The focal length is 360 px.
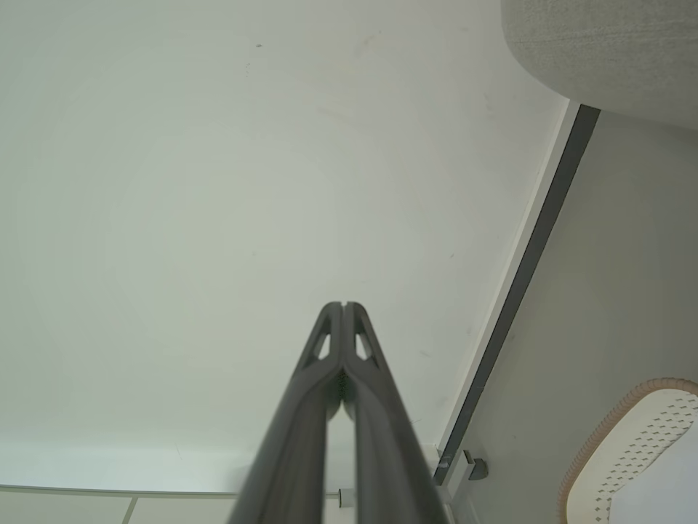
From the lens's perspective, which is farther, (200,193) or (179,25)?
(200,193)

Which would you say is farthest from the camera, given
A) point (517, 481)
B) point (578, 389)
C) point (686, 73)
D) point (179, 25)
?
point (517, 481)

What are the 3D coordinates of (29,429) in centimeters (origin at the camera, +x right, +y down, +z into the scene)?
(-88.9, 46.3, 91.3)

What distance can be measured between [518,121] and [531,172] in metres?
0.102

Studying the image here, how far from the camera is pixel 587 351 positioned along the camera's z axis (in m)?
0.616

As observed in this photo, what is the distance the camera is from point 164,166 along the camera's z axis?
630 millimetres

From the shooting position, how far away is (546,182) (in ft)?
2.238

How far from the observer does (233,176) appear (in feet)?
2.121

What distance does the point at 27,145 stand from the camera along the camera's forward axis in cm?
59.4

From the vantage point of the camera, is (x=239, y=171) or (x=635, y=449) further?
(x=239, y=171)

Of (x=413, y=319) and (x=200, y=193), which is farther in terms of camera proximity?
(x=413, y=319)

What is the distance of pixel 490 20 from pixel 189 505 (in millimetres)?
1119

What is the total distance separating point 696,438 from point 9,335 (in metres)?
1.240

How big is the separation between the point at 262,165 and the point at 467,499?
1.040 metres

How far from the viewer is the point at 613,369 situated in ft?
1.835

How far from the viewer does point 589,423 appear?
0.591 meters

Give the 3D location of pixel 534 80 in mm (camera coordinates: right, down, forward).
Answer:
(309, -303, 607)

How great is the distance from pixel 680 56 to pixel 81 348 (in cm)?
105.3

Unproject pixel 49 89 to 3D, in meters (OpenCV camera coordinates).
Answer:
(-0.473, -0.274, 0.560)

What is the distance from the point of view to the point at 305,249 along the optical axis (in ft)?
2.375

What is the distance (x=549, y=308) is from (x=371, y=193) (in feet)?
1.435

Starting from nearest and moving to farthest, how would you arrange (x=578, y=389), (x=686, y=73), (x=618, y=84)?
(x=686, y=73) → (x=618, y=84) → (x=578, y=389)

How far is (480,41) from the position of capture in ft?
1.891
